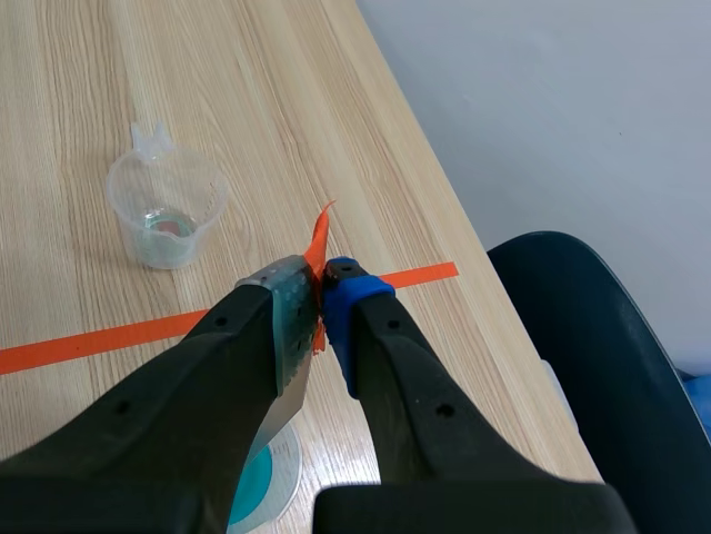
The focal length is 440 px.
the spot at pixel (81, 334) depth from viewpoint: 36.3 centimeters
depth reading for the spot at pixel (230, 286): 43.6 centimeters
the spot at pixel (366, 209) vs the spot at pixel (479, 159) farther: The spot at pixel (479, 159)
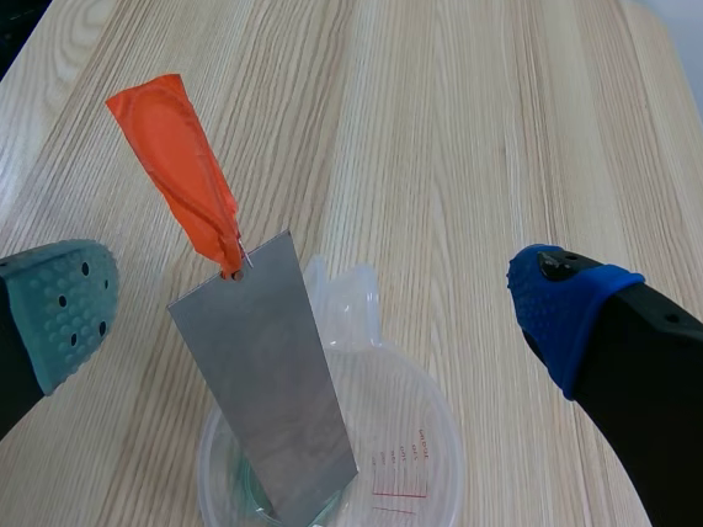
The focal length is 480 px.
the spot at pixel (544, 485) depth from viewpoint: 27.8 centimeters
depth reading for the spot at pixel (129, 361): 24.0 centimeters
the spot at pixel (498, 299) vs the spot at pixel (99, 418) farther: The spot at pixel (498, 299)
